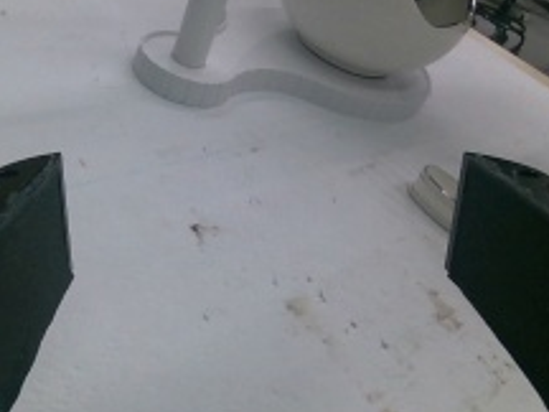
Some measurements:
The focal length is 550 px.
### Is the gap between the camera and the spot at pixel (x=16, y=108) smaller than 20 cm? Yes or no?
No.

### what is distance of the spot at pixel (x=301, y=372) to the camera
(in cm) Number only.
20.1

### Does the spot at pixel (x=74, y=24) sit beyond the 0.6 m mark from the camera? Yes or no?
No.

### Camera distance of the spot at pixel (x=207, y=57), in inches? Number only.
12.1

